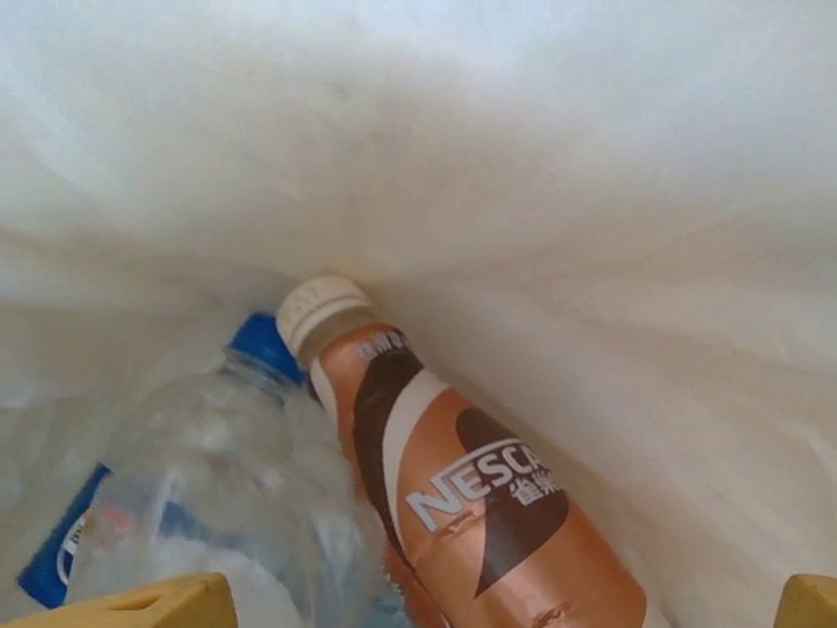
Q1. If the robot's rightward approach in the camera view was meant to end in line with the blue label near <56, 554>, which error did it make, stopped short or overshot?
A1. overshot

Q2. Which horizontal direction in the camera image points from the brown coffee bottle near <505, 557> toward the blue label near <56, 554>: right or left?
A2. left

